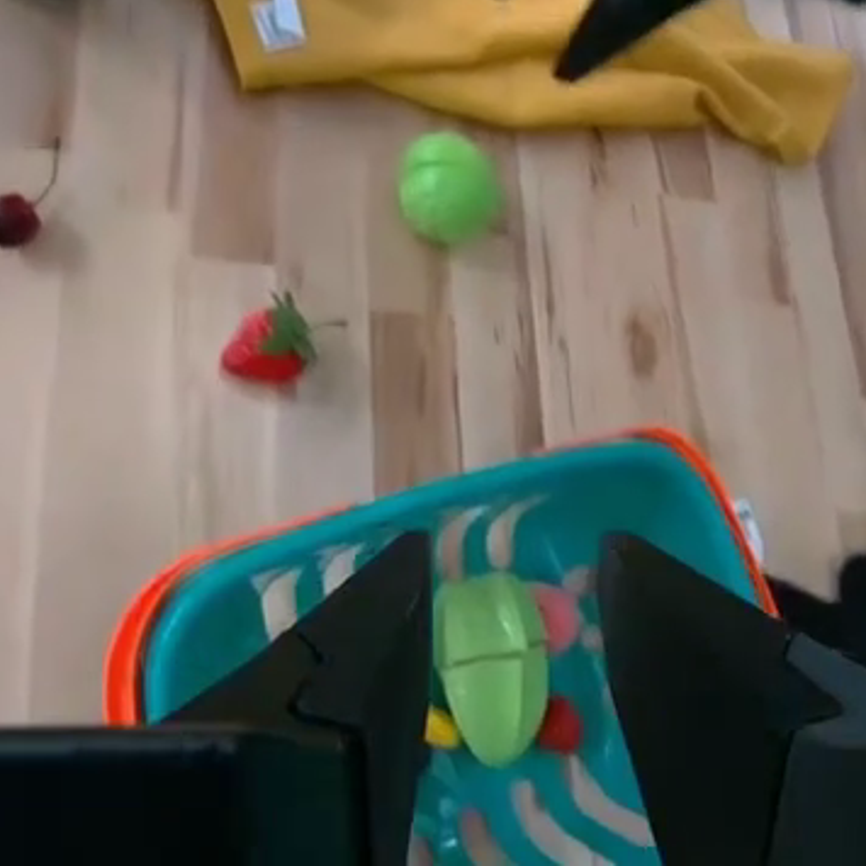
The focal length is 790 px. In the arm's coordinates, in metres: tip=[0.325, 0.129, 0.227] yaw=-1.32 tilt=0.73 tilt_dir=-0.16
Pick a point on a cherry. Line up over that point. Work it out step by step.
Cherry: at (10, 220)
Where the gripper would land: (294, 648)
Error right in the picture ≈ -0.126 m
Error up in the picture ≈ 0.163 m
Picture right, in the arm's axes = (cos(yaw), sin(yaw)) = (cos(-1.32), sin(-1.32)) = (0.248, -0.969)
Picture up, in the arm's axes = (-sin(yaw), cos(yaw)) = (0.969, 0.248)
Move = error right × picture right + error up × picture up = -0.126 × (0.248, -0.969) + 0.163 × (0.969, 0.248) = (0.127, 0.163) m
New position = tip + move = (0.325, 0.129) + (0.127, 0.163) = (0.452, 0.292) m
Distance to move = √(0.127² + 0.163²) = 0.207 m
Lined up before moving (within 0.02 m)? 0.207 ≥ 0.02, so no
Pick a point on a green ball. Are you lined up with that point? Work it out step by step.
Green ball: at (448, 183)
Where the gripper would land: (294, 648)
Error right in the picture ≈ 0.055 m
Error up in the picture ≈ 0.210 m
Picture right, in the arm's axes = (cos(yaw), sin(yaw)) = (cos(-1.32), sin(-1.32)) = (0.248, -0.969)
Picture up, in the arm's axes = (-sin(yaw), cos(yaw)) = (0.969, 0.248)
Move = error right × picture right + error up × picture up = 0.055 × (0.248, -0.969) + 0.210 × (0.969, 0.248) = (0.217, -0.001) m
New position = tip + move = (0.325, 0.129) + (0.217, -0.001) = (0.542, 0.128) m
Distance to move = √(0.217² + (-0.001)²) = 0.217 m
Lined up (within 0.02 m)? 0.217 ≥ 0.02, so no
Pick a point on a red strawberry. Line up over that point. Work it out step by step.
Red strawberry: at (558, 740)
Where the gripper would land: (294, 648)
Error right in the picture ≈ 0.113 m
Error up in the picture ≈ -0.038 m
Picture right, in the arm's axes = (cos(yaw), sin(yaw)) = (cos(-1.32), sin(-1.32)) = (0.248, -0.969)
Picture up, in the arm's axes = (-sin(yaw), cos(yaw)) = (0.969, 0.248)
Move = error right × picture right + error up × picture up = 0.113 × (0.248, -0.969) + (-0.038) × (0.969, 0.248) = (-0.009, -0.119) m
New position = tip + move = (0.325, 0.129) + (-0.009, -0.119) = (0.316, 0.010) m
Distance to move = √((-0.009)² + (-0.119)²) = 0.119 m
Lined up before moving (within 0.02 m)? 0.119 ≥ 0.02, so no
